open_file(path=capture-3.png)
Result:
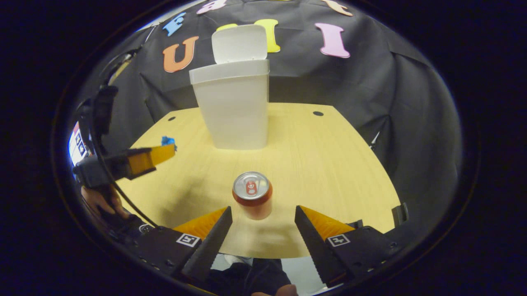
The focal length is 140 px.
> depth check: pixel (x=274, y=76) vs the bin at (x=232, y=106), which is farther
Pixel (x=274, y=76).
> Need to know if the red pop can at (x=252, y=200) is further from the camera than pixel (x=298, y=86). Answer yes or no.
No.
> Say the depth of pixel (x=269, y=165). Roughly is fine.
36 centimeters.
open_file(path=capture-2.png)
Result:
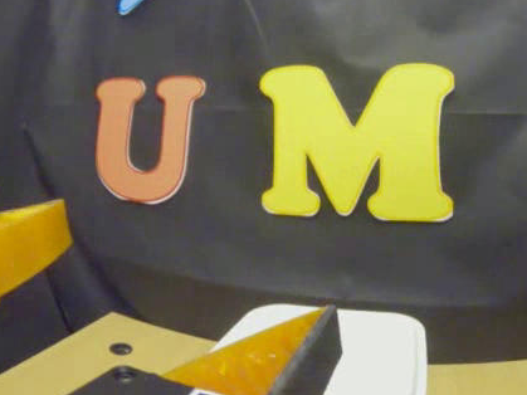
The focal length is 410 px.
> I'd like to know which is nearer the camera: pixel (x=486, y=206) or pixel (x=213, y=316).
Pixel (x=486, y=206).
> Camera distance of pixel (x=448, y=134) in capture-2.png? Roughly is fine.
60 centimeters.
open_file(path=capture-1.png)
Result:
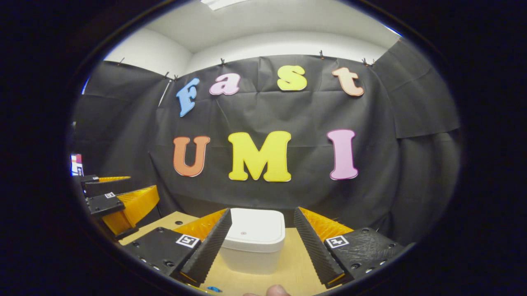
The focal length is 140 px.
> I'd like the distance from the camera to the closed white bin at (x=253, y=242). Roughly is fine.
24 centimeters.
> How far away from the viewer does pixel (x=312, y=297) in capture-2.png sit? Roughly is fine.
73 centimeters.
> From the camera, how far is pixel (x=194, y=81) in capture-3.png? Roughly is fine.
24 centimeters.
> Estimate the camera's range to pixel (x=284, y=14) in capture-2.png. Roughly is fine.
70 centimeters.
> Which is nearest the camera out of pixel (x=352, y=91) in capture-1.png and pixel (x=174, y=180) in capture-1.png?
Pixel (x=352, y=91) in capture-1.png.
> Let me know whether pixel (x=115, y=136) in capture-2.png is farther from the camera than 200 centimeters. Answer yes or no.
No.
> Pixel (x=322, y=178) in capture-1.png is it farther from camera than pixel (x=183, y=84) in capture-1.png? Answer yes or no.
No.
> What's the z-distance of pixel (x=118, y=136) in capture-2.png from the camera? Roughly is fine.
89 centimeters.
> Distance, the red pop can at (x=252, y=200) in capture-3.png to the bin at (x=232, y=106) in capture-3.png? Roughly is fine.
25 centimeters.
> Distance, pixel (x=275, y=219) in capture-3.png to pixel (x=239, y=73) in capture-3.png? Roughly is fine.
37 centimeters.
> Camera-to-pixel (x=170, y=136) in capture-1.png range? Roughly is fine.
80 centimeters.
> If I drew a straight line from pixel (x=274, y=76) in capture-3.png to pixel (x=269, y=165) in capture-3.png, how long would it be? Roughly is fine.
54 centimeters.
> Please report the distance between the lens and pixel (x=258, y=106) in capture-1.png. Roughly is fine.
74 centimeters.
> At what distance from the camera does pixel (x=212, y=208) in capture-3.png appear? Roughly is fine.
26 centimeters.
